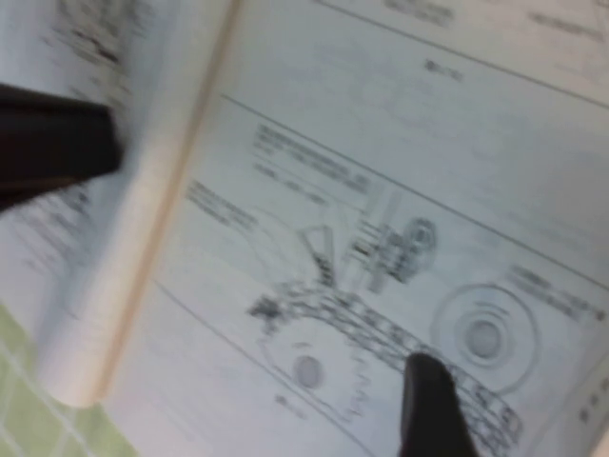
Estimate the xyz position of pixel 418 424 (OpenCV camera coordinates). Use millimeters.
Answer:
(17, 28, 88)

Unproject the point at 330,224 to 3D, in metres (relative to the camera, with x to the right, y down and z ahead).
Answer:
(0.009, -0.006, 0.189)

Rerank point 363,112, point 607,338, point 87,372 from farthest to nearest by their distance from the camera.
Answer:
point 87,372
point 363,112
point 607,338

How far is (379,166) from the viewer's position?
7.15 inches

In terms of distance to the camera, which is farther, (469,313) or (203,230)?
(203,230)

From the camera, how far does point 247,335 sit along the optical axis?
204 mm

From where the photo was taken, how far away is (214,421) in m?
0.21

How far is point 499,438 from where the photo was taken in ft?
0.53

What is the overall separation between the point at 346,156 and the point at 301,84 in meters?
0.03

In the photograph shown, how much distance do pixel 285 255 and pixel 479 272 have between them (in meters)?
0.06

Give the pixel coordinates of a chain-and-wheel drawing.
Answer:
(381, 315)

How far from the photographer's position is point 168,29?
0.665ft

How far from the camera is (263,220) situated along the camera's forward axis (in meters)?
0.20

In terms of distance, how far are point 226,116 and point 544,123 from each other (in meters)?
0.11

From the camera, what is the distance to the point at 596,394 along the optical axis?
0.15 metres

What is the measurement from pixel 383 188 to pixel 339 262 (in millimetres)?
28

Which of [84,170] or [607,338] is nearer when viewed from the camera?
[607,338]

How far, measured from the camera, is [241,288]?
20.5 centimetres
